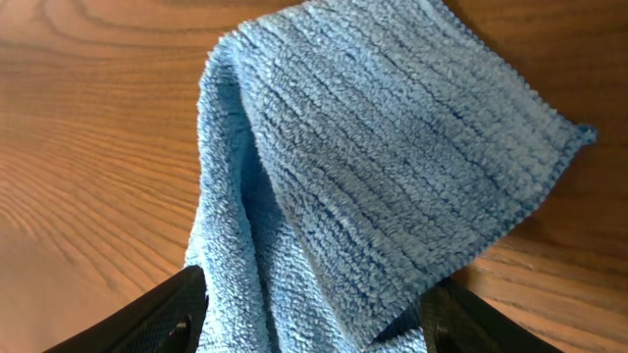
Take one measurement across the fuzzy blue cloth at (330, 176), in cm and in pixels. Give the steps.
Real span: about 13.1 cm
Edges: (201, 176), (557, 176)
Apparent span = 557 - 201 = 356 px
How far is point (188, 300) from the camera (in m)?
0.08
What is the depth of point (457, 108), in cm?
10.5
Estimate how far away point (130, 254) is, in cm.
24.9
